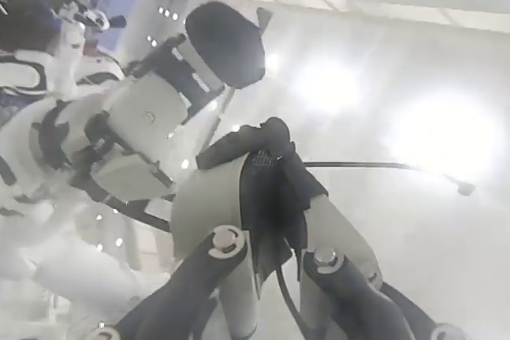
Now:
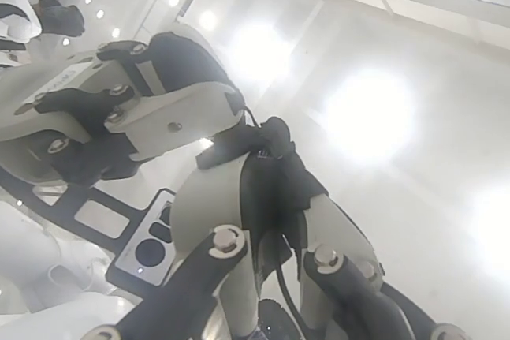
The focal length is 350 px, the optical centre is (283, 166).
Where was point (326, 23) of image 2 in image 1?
[388, 47]
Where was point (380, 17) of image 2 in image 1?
[445, 33]
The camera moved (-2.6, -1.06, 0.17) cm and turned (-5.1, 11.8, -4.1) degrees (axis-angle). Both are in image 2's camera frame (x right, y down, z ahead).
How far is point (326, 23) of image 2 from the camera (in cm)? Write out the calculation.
Match in image 1: (388, 47)
Lens distortion: small
Without the rotation = (388, 47) rotated by (5.1, -11.8, 4.1) degrees = (324, 22)
Parallax in x = 324 - 326 = -2 px, too small to triangulate
Estimated depth: about 363.6 cm
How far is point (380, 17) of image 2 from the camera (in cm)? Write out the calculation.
Match in image 1: (445, 33)
Lens distortion: small
Without the rotation = (445, 33) rotated by (5.1, -11.8, 4.1) degrees = (378, 16)
Parallax in x = 378 - 380 = -2 px, too small to triangulate
Estimated depth: about 320.0 cm
